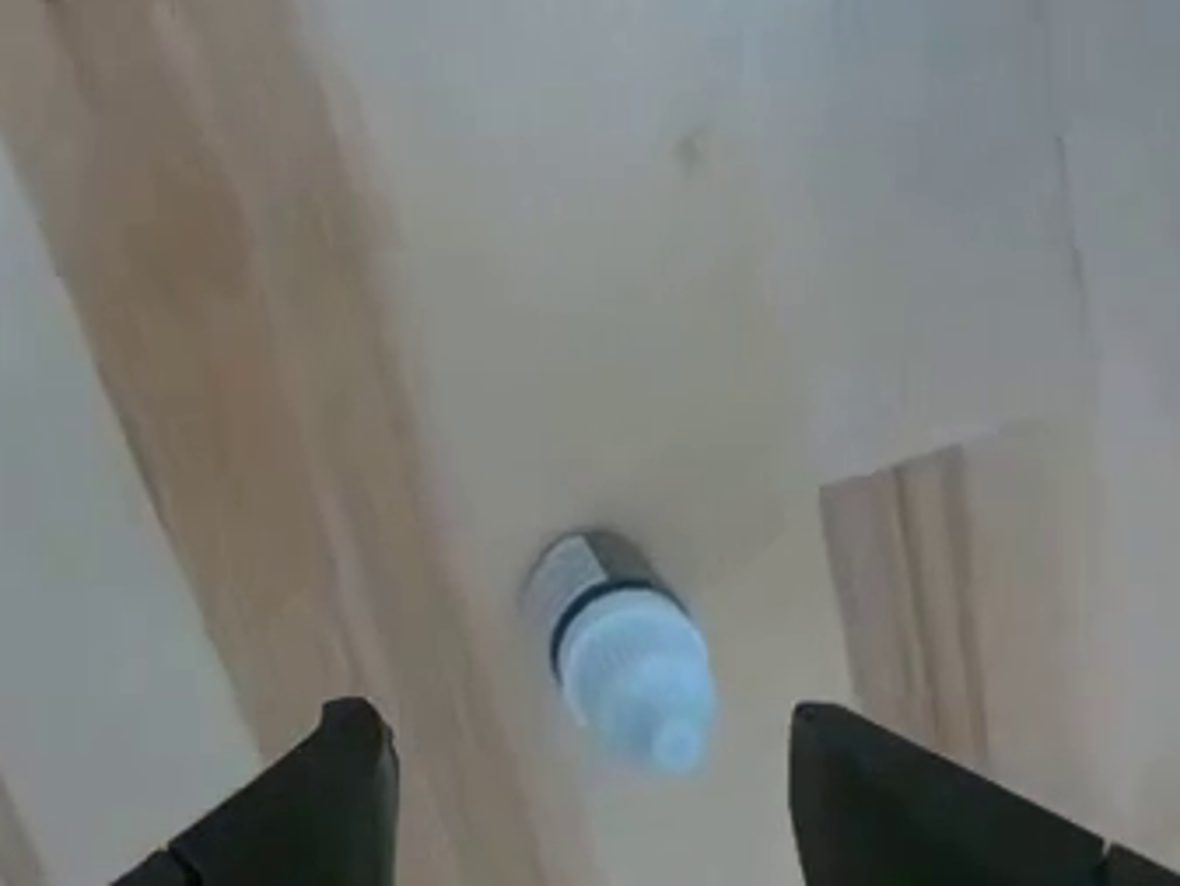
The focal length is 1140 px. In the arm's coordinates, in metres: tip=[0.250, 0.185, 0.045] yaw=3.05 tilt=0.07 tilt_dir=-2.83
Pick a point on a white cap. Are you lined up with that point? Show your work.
White cap: at (635, 649)
Where the gripper would land: (546, 581)
Offset right in the image ≈ 0.008 m
Offset up in the image ≈ -0.001 m
Image right, in the arm's axes = (cos(yaw), sin(yaw)) = (cos(3.05), sin(3.05)) = (-0.996, 0.091)
Image up, in the arm's axes = (-sin(yaw), cos(yaw)) = (-0.091, -0.996)
Move = offset right · image right + offset up · image up = 0.008 · (-0.996, 0.091) + (-0.001) · (-0.091, -0.996) = (-0.008, 0.002) m
New position = tip + move = (0.250, 0.185) + (-0.008, 0.002) = (0.242, 0.187) m
Distance to move = √((-0.008)² + 0.002²) = 0.008 m
Lined up (within 0.02 m)? 0.008 < 0.02, so yes
